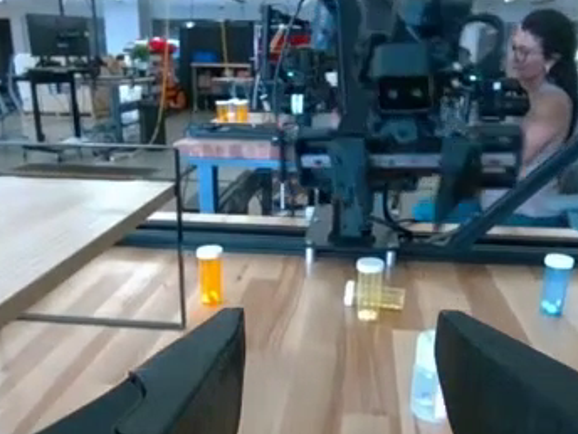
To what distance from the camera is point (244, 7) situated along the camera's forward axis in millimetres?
4337

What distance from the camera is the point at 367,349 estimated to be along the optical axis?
499 millimetres

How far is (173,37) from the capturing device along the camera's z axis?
4.401 meters

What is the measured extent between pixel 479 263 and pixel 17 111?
4550 millimetres

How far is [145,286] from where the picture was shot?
25.03 inches

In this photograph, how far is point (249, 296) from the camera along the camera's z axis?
1.999ft

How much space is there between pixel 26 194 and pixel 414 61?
0.372m

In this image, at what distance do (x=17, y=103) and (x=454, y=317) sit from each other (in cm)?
494.0

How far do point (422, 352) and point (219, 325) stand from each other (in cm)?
33.6

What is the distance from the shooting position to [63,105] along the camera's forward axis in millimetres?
4439

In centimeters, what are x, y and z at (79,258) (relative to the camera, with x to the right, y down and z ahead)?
(-12.5, 2.5, 32.7)

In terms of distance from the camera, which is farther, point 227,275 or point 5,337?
point 227,275

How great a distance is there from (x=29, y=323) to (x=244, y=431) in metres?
0.281

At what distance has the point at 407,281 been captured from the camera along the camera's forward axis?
654 mm

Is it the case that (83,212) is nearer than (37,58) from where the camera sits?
Yes

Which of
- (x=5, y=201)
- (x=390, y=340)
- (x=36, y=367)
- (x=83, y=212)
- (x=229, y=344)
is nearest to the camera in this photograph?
(x=229, y=344)

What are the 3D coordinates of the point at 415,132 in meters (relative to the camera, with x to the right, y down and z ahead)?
(0.107, -0.071, 0.459)

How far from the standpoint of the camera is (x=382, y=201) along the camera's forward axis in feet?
2.434

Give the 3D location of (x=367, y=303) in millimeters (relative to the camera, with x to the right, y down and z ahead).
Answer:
(83, 92, 572)

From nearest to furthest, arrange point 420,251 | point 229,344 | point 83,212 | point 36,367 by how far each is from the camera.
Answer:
1. point 229,344
2. point 83,212
3. point 36,367
4. point 420,251

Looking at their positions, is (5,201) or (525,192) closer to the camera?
(5,201)

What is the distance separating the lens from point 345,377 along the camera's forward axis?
1.483 ft

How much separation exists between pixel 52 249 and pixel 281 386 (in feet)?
0.701
